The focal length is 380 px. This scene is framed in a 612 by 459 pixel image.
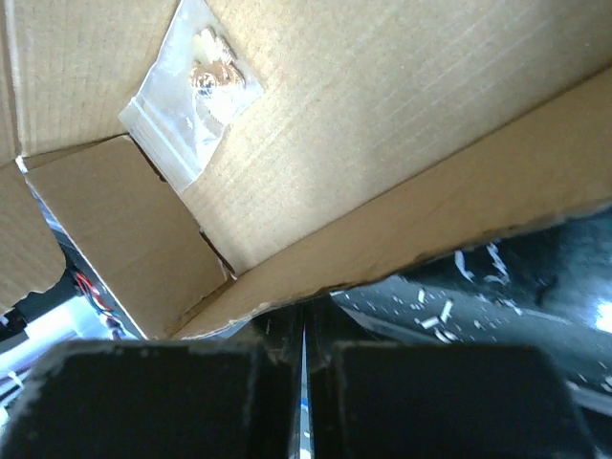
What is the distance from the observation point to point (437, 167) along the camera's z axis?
110 millimetres

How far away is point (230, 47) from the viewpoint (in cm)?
13.3

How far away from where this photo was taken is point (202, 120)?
161 millimetres

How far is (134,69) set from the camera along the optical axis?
0.157 m

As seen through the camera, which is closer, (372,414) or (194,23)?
(372,414)

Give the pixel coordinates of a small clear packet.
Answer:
(196,91)

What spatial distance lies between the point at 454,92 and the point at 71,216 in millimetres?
162

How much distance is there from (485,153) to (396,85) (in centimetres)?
3.4

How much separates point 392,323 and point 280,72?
0.360 feet

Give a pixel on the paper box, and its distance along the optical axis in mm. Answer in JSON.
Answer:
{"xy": [383, 115], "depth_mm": 115}

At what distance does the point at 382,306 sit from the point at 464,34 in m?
0.106

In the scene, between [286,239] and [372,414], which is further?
[286,239]

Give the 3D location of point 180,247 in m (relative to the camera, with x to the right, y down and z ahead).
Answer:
(-0.071, 0.007, 0.204)

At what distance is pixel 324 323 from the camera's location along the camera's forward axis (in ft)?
0.299

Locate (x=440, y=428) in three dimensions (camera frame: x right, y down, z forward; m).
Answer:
(0.010, 0.016, 0.030)

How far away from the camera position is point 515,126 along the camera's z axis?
9.3 centimetres

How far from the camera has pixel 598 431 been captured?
11.2 centimetres

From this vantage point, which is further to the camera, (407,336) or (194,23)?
(407,336)

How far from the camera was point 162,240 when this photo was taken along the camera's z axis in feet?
0.649
